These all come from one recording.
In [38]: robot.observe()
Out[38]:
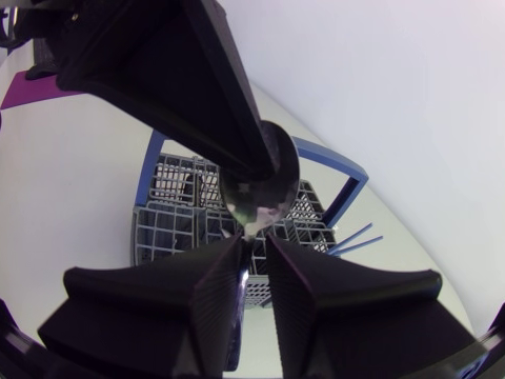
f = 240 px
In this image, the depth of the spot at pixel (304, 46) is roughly 70.1 cm.
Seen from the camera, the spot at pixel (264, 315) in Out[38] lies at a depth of 29.7 cm.
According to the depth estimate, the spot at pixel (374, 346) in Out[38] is 3.2 cm from the camera.
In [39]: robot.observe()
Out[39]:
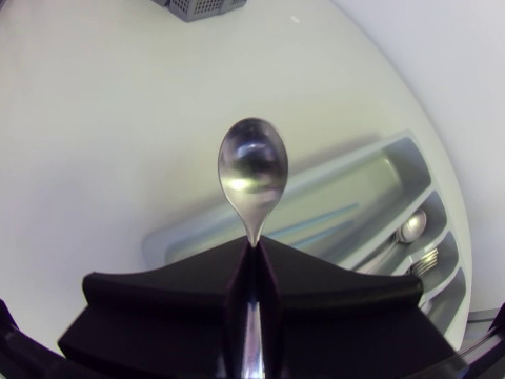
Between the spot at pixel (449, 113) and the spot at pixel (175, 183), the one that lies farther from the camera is the spot at pixel (449, 113).
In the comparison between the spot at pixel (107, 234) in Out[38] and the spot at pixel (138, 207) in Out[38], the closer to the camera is the spot at pixel (138, 207) in Out[38].
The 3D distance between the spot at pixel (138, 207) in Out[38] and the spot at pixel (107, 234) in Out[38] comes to 13.9 cm.
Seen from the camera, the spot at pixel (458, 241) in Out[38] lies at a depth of 48.7 cm.
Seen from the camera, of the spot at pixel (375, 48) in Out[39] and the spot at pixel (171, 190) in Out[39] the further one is the spot at pixel (375, 48) in Out[39].
